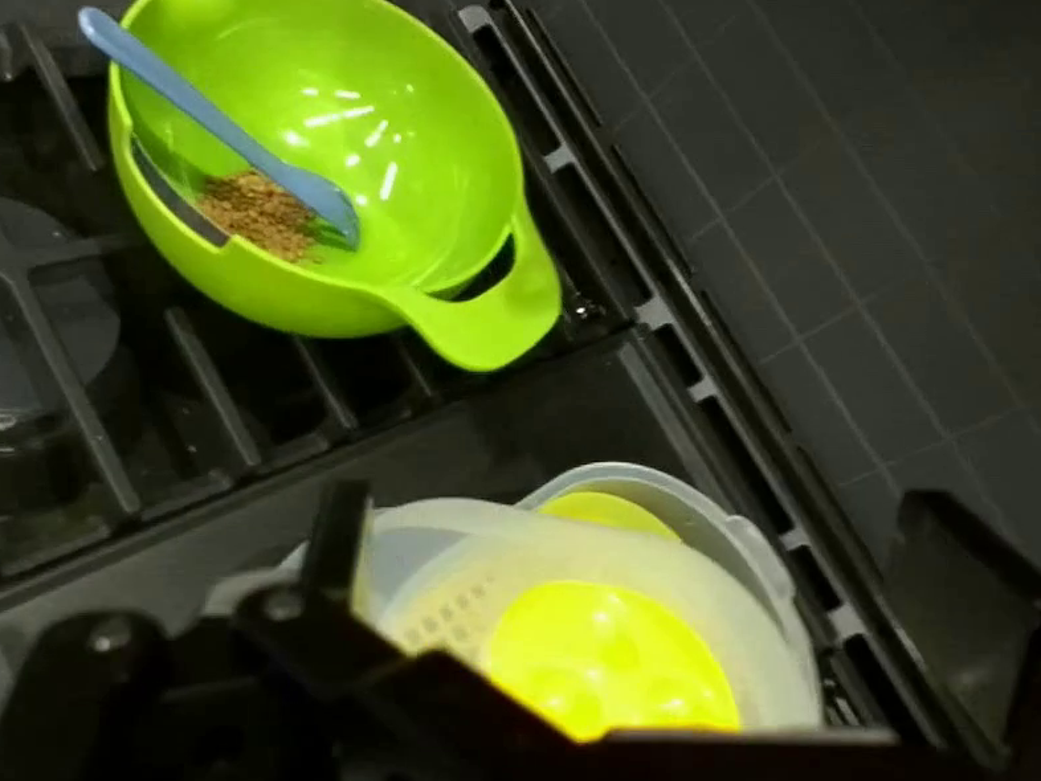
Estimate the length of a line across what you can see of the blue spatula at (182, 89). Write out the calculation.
Physical size: about 15.3 cm
Opposite edges: (82, 9), (360, 231)
Size in pixels = sqrt((360 - 82)^2 + (231 - 9)^2) = 356 px
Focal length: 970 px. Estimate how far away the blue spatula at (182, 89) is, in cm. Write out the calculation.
Distance = focal length * physical size / size in pixels = 970 * 15.3 / 356 = 41.7 cm
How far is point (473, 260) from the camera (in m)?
0.422
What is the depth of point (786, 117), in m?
0.593
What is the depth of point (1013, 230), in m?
0.526
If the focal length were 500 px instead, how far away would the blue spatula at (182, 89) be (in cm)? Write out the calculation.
Distance = focal length * physical size / size in pixels = 500 * 15.3 / 356 = 21.5 cm
